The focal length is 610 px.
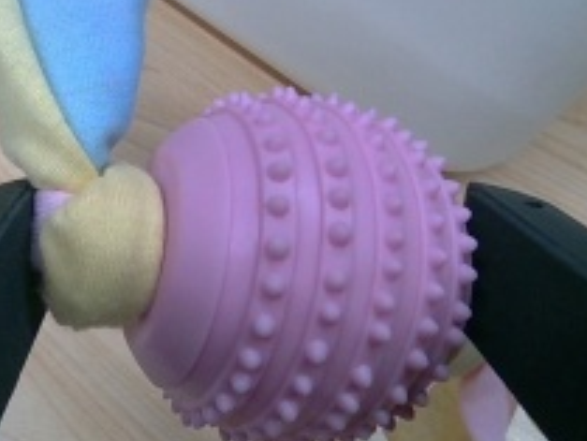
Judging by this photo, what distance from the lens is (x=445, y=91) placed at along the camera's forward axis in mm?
203

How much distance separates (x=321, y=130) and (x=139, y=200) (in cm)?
2.8

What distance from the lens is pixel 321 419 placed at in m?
0.088

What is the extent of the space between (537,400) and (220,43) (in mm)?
213

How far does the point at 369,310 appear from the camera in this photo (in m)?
0.083

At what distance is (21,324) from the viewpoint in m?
0.082

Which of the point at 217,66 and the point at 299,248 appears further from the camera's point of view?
the point at 217,66

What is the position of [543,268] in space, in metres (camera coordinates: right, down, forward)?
(0.032, 0.006, 0.085)

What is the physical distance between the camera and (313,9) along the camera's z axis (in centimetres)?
20.9

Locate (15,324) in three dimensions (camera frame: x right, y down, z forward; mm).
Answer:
(-38, 14, 79)

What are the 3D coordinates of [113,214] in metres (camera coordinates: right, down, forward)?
(-0.025, -0.001, 0.083)

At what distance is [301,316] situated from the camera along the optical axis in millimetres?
80

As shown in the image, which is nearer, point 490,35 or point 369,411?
point 369,411

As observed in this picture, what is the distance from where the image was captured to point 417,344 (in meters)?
0.089

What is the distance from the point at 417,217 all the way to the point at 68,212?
49mm

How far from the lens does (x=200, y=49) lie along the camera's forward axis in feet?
0.850

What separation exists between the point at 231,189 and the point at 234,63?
0.189m

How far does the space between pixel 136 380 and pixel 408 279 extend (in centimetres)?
13.8

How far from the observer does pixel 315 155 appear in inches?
3.33

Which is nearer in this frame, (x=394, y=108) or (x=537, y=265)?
(x=537, y=265)

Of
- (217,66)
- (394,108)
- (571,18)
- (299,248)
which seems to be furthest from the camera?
(217,66)

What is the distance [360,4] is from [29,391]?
0.163 metres

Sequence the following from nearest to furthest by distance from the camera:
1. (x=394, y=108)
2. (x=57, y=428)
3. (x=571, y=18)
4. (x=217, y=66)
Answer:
(x=571, y=18) < (x=57, y=428) < (x=394, y=108) < (x=217, y=66)
